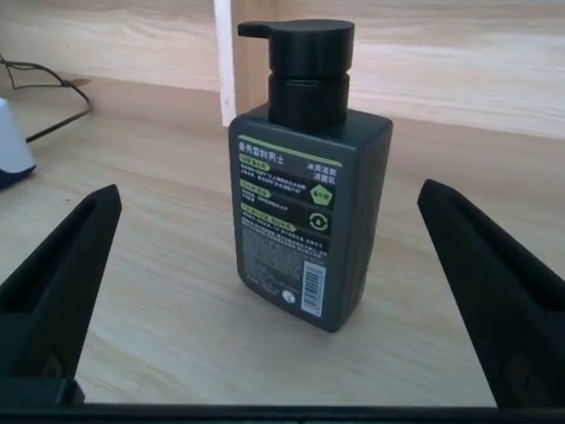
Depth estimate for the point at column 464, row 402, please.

I'd estimate 6.5 in.

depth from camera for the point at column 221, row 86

The camera is 14.8 in from the point at column 221, row 86.

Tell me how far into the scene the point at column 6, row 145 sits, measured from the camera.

Depth: 12.0 in.

